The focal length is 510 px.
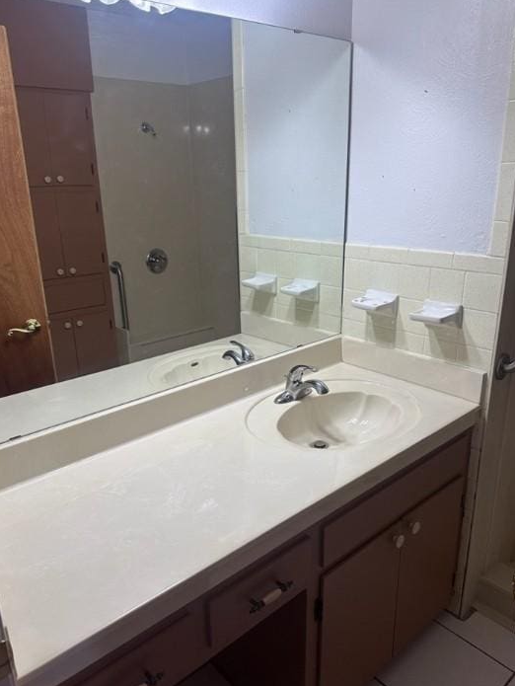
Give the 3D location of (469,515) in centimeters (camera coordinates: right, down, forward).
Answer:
(66, 54, 158)

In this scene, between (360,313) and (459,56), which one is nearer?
(459,56)

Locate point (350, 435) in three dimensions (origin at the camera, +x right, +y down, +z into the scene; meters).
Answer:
(0.29, 0.29, 1.57)

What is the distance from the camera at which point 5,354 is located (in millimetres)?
1136

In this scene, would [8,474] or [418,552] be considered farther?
[418,552]

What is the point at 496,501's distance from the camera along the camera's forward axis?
1.66 meters

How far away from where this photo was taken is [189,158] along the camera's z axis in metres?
1.42

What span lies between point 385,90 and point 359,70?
12 centimetres

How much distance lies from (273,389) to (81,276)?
2.29ft

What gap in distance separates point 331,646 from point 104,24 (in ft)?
5.08

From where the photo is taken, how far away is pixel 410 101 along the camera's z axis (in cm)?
148

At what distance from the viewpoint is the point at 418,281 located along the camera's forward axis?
5.10ft

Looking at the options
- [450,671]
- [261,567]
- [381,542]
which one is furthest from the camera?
[450,671]

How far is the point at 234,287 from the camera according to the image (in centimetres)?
166

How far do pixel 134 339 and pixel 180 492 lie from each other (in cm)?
47

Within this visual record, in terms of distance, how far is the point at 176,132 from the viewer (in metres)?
1.37

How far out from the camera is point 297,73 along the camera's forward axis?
1.65 m

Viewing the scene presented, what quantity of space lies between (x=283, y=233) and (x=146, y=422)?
82 centimetres

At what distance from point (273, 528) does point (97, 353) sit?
63 cm

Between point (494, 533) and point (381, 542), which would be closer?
point (381, 542)

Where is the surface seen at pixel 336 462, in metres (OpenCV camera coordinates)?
(0.18, 0.28, 1.18)

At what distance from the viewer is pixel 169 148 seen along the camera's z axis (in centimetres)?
136

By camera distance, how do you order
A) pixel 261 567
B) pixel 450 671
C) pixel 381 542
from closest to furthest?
pixel 261 567
pixel 381 542
pixel 450 671
